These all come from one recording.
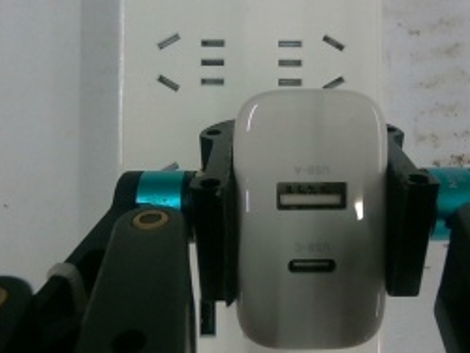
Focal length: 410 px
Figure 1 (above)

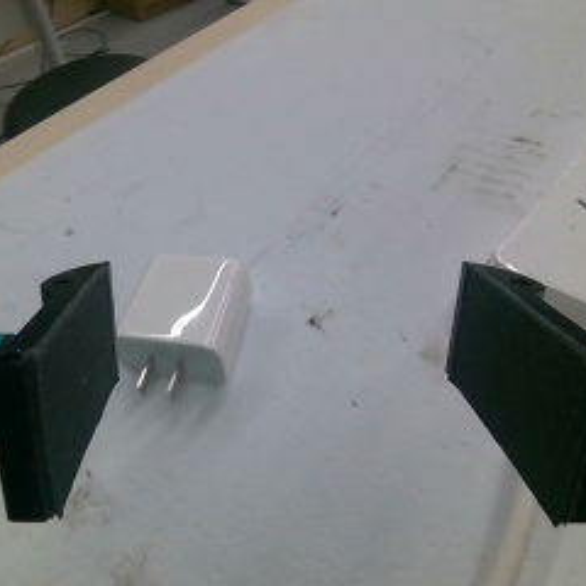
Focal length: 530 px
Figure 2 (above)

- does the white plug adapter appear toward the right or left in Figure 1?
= right
